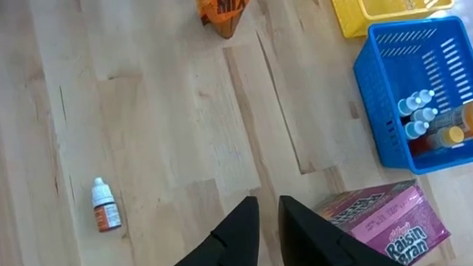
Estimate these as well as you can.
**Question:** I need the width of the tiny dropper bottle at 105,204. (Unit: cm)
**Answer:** Just about 1.8 cm.

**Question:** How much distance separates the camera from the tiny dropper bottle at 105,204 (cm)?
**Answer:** That's 25.6 cm.

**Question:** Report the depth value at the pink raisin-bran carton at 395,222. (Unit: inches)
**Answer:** Somewhere near 7.2 in.

